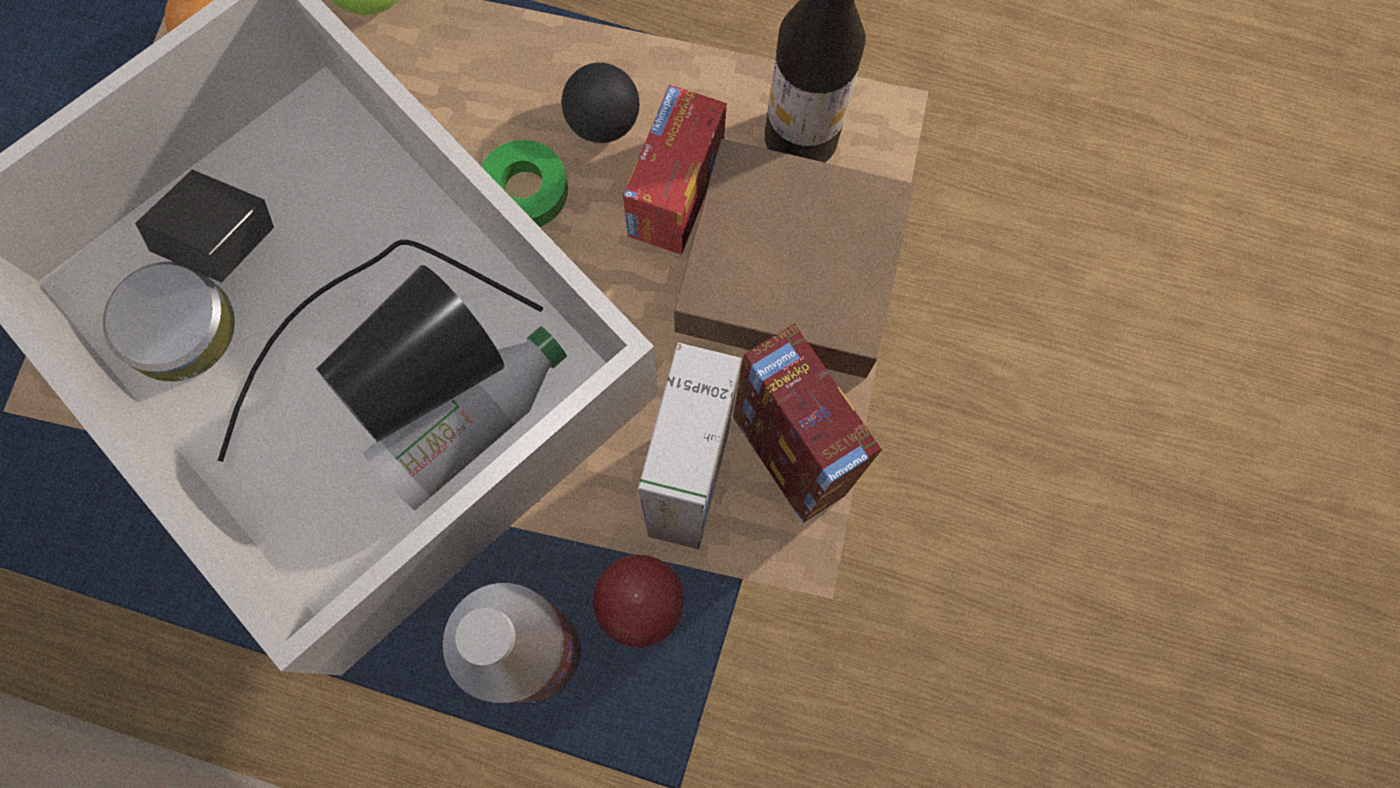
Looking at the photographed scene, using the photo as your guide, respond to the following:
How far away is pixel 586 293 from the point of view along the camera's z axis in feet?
2.371

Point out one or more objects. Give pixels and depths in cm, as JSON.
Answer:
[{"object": "block", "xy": [205, 225], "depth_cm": 79.7}]

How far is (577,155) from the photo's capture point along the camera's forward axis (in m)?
0.881

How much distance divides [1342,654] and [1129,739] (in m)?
0.327

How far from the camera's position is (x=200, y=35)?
2.546 feet

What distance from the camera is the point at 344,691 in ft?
4.879

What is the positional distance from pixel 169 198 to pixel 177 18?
15.1 cm

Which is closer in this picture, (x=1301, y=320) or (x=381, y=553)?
(x=381, y=553)

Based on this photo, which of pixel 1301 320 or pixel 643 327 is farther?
pixel 1301 320

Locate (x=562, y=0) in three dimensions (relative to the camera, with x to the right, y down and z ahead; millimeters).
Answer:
(-222, -635, 1778)

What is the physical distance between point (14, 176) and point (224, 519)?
27.3cm

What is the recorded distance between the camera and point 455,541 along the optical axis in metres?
0.722

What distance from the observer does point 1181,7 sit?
5.874 feet

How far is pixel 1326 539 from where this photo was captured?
1.561m

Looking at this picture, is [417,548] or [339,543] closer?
[417,548]

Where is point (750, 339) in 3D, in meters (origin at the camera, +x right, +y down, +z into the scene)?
(0.037, -0.040, 0.814)

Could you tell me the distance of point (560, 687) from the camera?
0.743 meters

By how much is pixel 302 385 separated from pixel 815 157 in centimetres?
42.9
